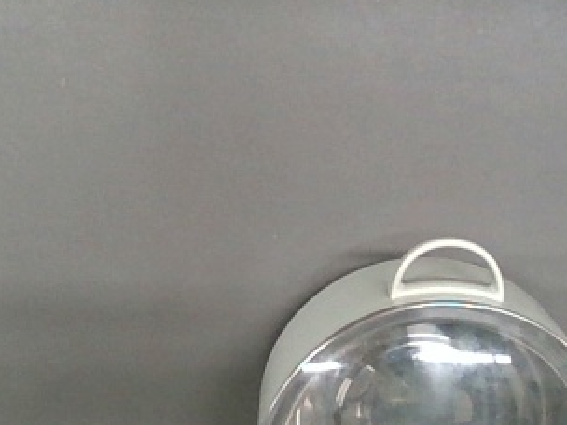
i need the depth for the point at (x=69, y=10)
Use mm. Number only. 548
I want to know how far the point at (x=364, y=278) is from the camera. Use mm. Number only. 513
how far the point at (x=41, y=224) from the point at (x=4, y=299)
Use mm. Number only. 70
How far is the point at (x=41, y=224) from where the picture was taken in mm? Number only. 571
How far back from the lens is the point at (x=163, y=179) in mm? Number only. 564
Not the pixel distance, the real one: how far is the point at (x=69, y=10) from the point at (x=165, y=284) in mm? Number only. 221
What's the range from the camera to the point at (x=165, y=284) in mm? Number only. 577
